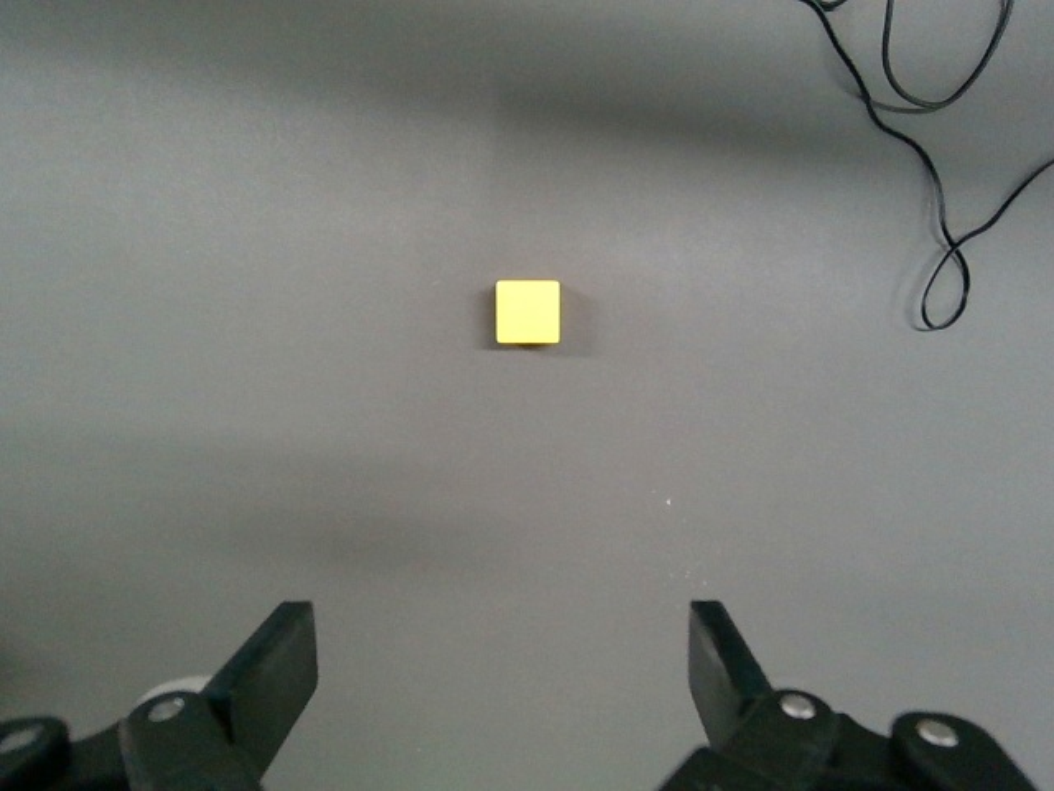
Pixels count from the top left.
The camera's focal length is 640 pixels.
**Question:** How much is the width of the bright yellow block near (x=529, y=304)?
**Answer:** 50 millimetres

